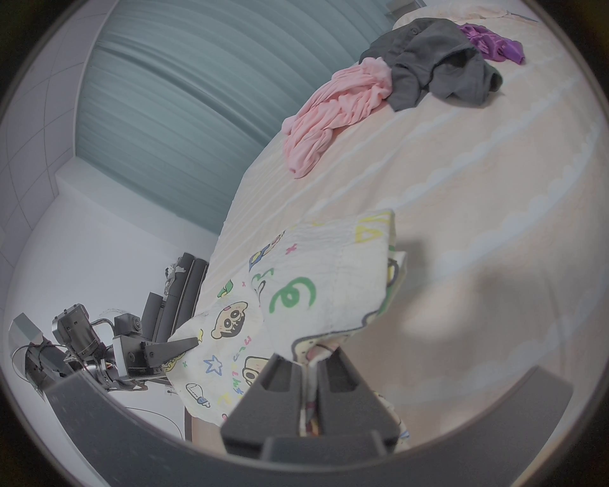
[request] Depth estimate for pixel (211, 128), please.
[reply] Approximately 1215 mm.
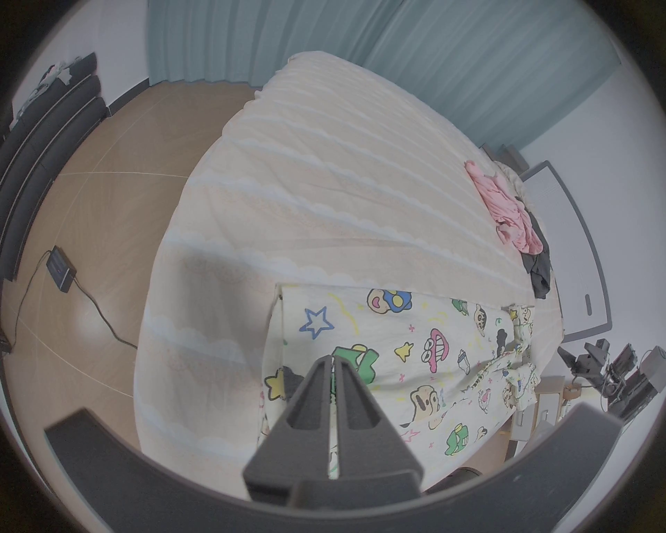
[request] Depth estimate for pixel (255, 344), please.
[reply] Approximately 125 mm.
